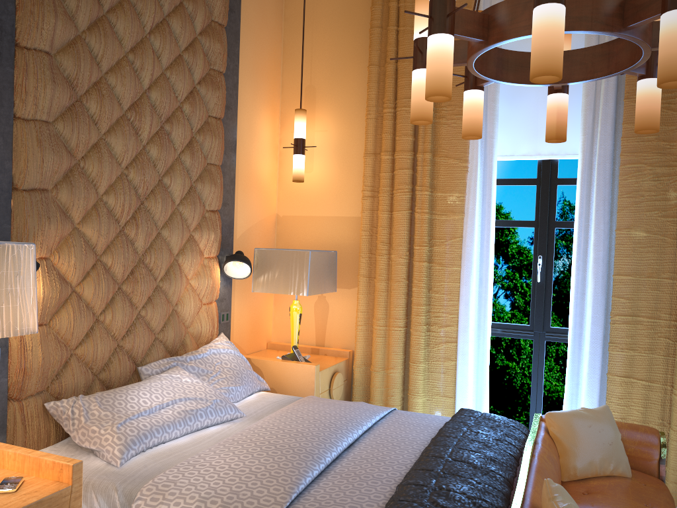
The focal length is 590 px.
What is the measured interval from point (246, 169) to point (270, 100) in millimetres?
649

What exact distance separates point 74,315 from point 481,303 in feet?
8.33

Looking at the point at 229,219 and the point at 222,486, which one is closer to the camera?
the point at 222,486

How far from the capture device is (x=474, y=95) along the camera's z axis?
2.50 meters

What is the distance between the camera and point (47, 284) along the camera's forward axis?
253cm

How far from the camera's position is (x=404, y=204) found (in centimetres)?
403

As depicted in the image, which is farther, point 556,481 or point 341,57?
point 341,57

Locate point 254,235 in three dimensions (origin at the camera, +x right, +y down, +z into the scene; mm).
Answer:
(-625, -226, 4347)

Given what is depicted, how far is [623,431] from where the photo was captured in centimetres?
294

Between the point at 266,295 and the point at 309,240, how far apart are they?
1.77 ft

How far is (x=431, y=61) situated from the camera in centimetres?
189

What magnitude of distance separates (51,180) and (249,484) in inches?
60.8

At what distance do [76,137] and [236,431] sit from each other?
1.57m

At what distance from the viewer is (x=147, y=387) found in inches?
113

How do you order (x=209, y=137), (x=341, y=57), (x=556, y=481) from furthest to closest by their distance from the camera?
(x=341, y=57) > (x=209, y=137) > (x=556, y=481)

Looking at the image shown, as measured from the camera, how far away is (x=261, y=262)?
3925mm

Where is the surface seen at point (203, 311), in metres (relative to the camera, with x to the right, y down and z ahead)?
(-0.84, 0.28, 3.67)

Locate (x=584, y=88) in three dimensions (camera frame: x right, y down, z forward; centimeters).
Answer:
(156, -113, 373)

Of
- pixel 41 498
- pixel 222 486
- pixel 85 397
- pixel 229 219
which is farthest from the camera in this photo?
pixel 229 219

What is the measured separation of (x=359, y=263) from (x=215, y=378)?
138cm

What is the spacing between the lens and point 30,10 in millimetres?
2410

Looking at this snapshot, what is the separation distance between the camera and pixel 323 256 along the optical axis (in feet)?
13.1

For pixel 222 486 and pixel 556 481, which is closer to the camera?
pixel 222 486
